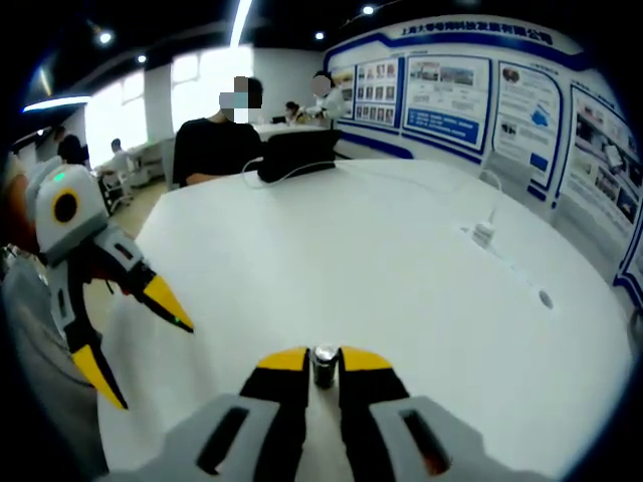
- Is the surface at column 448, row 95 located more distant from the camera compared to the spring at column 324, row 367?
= yes
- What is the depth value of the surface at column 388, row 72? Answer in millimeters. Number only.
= 2094
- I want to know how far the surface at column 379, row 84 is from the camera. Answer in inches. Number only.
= 92.4
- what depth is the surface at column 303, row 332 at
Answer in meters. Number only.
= 0.179
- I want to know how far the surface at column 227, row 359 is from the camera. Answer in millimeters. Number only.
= 149
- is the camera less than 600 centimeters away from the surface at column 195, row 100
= yes
